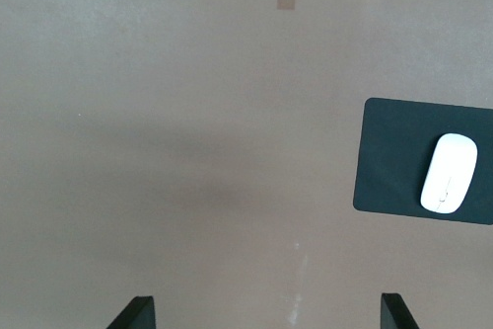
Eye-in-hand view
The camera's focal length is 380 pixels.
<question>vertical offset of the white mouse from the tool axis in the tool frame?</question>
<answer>Up: 1.7 cm.</answer>
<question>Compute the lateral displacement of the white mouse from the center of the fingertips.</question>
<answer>Right: 22.2 cm.</answer>
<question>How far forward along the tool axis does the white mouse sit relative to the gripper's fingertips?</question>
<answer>Around 35.1 cm.</answer>
